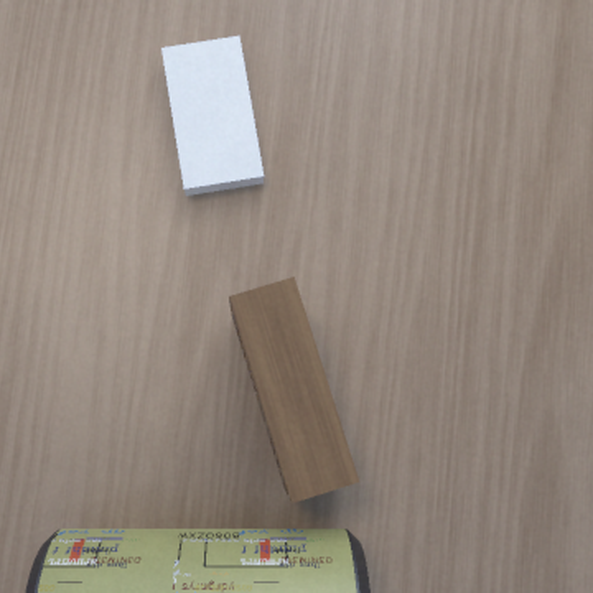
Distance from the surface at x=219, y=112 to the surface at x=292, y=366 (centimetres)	11.9
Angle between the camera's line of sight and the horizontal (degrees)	81
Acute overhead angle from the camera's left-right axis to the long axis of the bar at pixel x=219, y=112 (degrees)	80
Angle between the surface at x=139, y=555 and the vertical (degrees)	32
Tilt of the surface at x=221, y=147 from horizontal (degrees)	0
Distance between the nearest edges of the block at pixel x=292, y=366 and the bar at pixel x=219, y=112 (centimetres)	5.0
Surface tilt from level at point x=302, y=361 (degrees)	0
